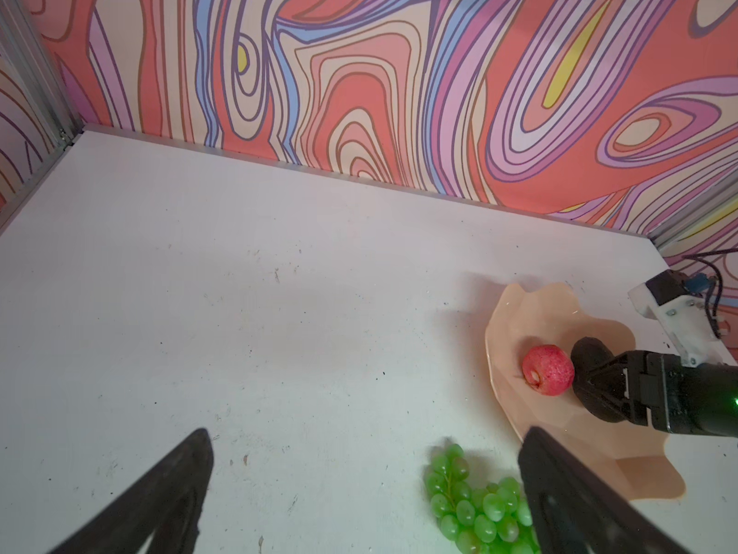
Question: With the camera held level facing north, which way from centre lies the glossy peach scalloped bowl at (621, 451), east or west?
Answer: east

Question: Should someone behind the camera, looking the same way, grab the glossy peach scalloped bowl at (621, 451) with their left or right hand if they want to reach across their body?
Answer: left

